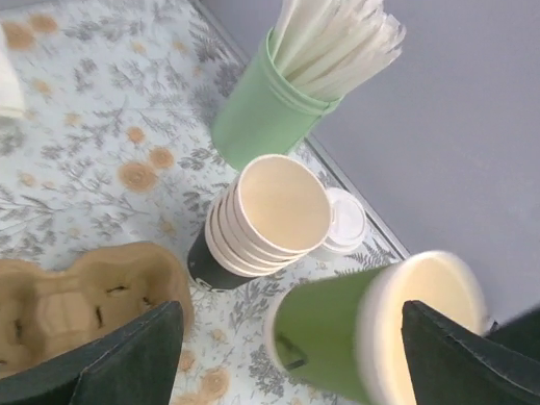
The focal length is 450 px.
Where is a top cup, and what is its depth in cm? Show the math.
Position in the image: (278, 206)
Edge pixels: (241, 173), (322, 241)
Size in pixels = √((322 − 241)² + (241 − 173)²) = 106 px
Physical size ≈ 8.6 cm
Depth = focal length × physical size ÷ size in pixels = 450 × 8.6 ÷ 106 = 36.5 cm
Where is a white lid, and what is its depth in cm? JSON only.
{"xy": [349, 227], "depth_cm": 57.1}
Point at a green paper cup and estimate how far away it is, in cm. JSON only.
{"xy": [333, 325], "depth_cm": 22.2}
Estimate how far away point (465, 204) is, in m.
0.657
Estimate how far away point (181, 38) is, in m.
0.611
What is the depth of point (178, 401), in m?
0.436
